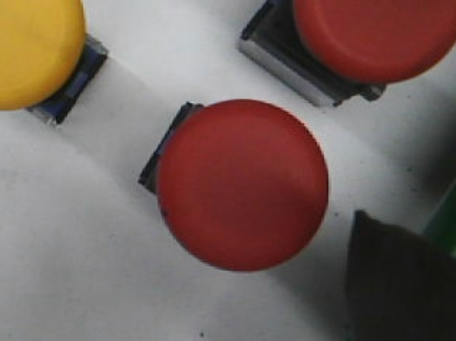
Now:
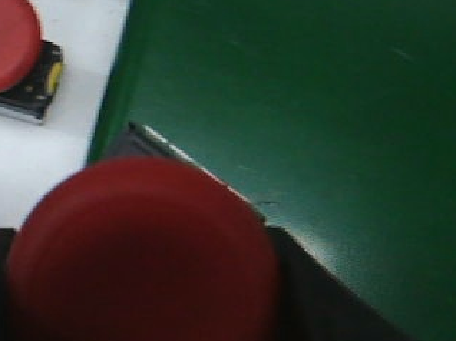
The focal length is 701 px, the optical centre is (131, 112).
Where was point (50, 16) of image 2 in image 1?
out of view
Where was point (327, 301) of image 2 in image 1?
on the gripper
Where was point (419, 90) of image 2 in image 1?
out of view
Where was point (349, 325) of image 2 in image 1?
on the gripper
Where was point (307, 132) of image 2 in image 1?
out of view
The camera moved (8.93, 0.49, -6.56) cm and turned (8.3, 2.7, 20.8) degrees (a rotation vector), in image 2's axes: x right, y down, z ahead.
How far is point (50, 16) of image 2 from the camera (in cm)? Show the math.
Same point in image 1: out of view, so can't triangulate
Estimated depth ≈ 30.9 cm
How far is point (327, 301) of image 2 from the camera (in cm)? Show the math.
Same point in image 1: it moves with the camera, so can't triangulate
Estimated depth ≈ 9.5 cm
